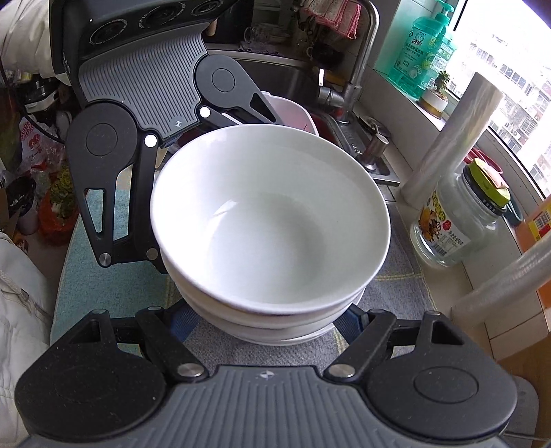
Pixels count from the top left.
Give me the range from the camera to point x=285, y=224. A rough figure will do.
0.14m.
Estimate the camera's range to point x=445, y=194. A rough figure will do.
0.26m.
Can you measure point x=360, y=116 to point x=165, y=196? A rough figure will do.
0.52m.
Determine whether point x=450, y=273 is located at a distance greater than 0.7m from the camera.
Nope.
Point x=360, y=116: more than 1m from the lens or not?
Nope.
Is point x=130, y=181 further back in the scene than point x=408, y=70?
Nope.
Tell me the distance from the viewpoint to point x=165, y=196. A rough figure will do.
0.10m.
